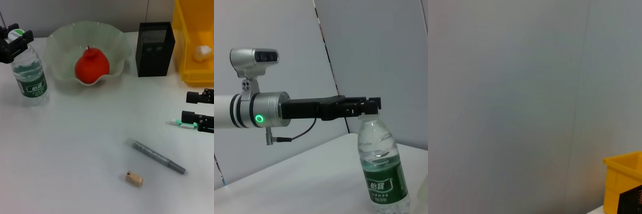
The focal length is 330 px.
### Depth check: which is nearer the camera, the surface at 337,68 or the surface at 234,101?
the surface at 234,101

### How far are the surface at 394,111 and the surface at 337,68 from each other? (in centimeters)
roughly 24.2 cm

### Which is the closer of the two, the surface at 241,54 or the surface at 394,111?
the surface at 241,54

